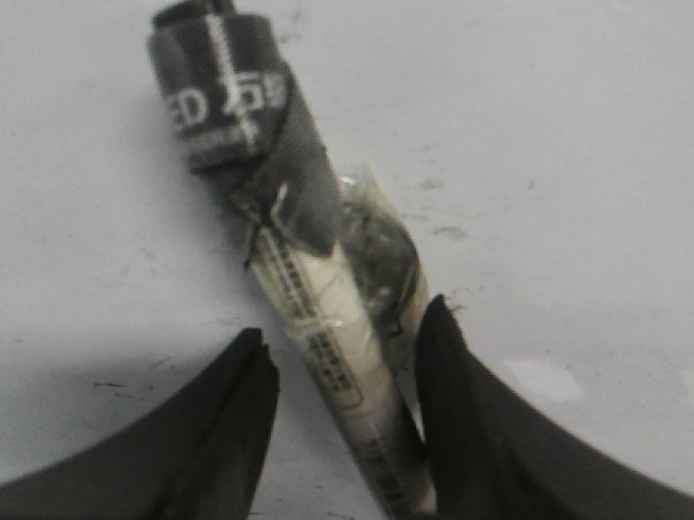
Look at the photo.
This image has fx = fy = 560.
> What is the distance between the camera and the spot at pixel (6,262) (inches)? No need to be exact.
5 in
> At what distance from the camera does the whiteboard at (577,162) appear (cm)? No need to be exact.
11 cm
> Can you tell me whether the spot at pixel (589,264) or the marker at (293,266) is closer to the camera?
the marker at (293,266)
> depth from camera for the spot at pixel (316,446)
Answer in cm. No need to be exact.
14 cm
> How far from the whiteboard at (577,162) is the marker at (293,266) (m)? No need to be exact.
0.06 m
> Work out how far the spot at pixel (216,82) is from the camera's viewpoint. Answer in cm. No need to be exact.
8 cm
